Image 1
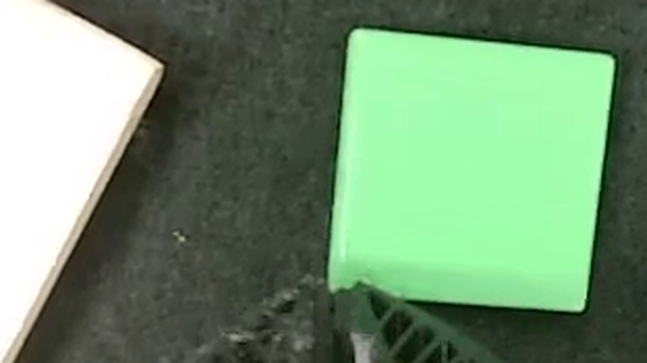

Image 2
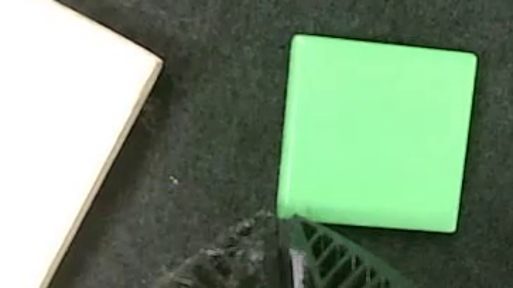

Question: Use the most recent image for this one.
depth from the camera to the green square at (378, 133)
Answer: 0.125 m

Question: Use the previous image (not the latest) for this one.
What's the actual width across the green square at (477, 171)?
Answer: 0.036 m

